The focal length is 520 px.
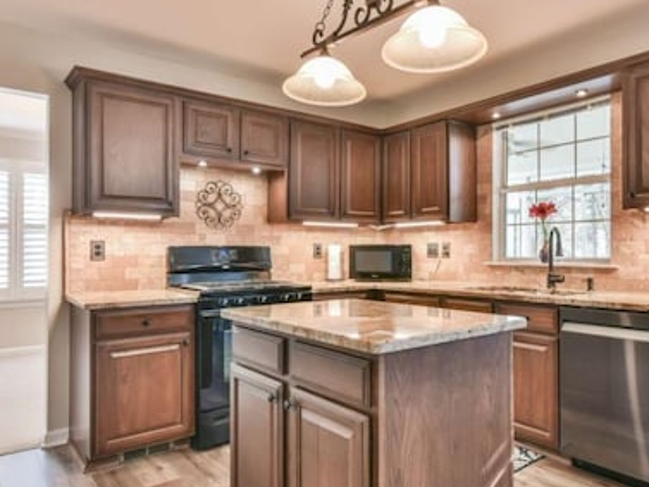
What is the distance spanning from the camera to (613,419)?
8.25ft

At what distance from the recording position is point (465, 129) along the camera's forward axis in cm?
413

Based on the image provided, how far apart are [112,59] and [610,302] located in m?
3.45

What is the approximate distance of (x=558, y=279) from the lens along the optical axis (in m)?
3.38

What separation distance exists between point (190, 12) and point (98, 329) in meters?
1.89

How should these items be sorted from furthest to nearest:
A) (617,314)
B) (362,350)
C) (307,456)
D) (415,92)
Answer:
(415,92), (617,314), (307,456), (362,350)

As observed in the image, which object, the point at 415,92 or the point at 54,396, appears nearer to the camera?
the point at 54,396

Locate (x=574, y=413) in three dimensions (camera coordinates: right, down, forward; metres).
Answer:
(1.36, 0.92, 2.70)

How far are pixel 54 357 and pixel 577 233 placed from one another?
3.59 m

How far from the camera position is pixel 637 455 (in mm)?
2428

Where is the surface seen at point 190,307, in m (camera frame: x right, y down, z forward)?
(-0.81, 0.39, 3.28)

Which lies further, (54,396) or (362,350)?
(54,396)

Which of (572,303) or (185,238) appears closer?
(572,303)

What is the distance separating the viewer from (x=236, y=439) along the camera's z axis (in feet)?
7.24

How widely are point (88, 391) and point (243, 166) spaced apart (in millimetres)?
1861

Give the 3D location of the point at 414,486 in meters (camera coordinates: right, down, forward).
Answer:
(0.27, 0.73, 1.55)

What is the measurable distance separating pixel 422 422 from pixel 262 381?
69 centimetres

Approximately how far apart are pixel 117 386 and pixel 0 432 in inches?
48.8

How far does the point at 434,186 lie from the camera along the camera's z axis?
4117 mm

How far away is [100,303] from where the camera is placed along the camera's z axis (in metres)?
2.98

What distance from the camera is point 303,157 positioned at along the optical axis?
4.27 meters

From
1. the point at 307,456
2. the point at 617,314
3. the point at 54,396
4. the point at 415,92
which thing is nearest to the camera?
the point at 307,456

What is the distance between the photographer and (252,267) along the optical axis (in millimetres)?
4256
